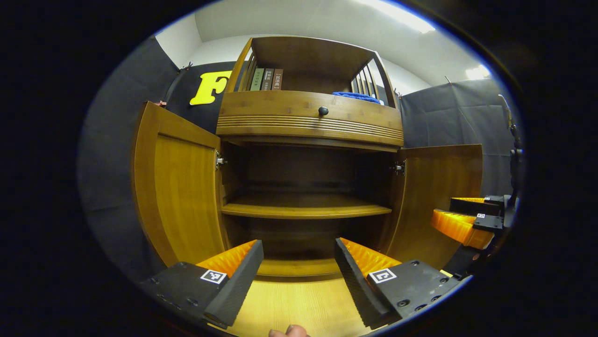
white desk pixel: Not in this picture.
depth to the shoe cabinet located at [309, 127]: 14.1 inches.
